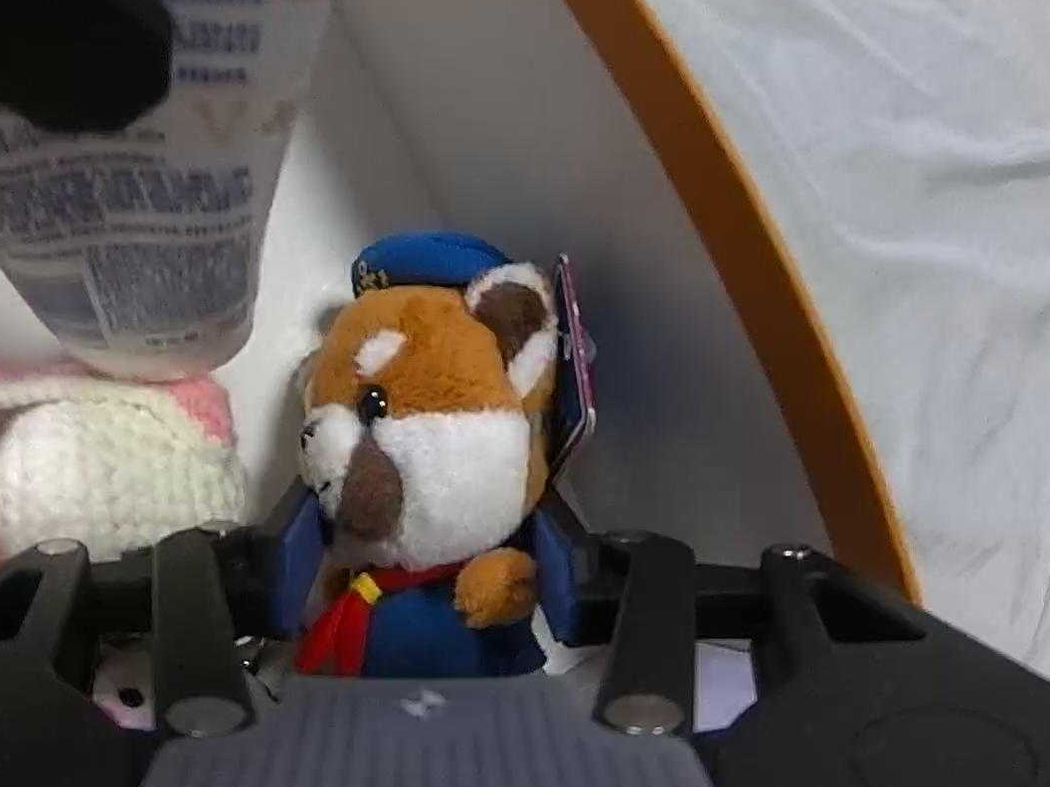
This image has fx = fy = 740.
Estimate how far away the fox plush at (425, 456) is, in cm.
11.5
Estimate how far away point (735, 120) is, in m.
0.227
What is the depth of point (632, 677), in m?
0.063
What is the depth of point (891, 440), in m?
0.206
